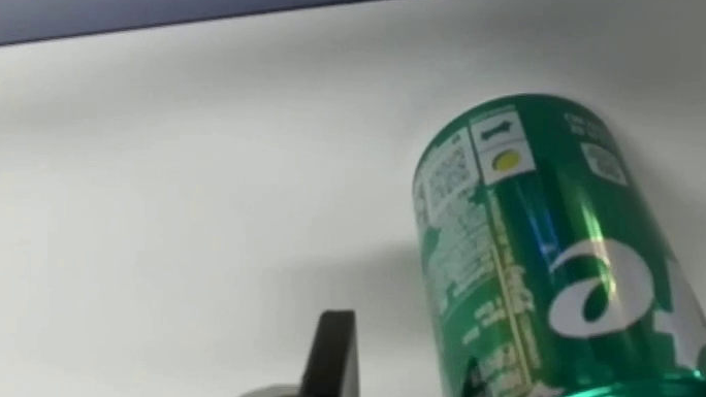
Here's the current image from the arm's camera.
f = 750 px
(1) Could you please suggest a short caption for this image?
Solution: Green can on a pale surface
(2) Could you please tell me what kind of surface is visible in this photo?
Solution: It is a plain, smooth white or light grey surface.
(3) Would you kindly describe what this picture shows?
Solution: A shiny green can with white lettering and printed labels is on a pale surface, with a dark gripper part visible at the bottom edge and a dark strip along the top left.
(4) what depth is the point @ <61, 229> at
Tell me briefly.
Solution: Roughly 0.215 m from the viewpoint.
